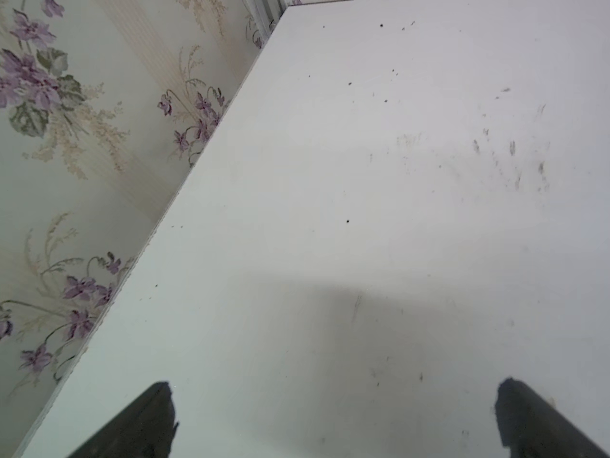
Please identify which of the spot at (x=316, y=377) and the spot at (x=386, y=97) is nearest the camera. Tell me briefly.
Going with the spot at (x=316, y=377).

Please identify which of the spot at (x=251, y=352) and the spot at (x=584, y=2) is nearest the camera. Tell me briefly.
Going with the spot at (x=251, y=352).

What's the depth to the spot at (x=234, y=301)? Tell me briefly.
Its depth is about 9.2 in.

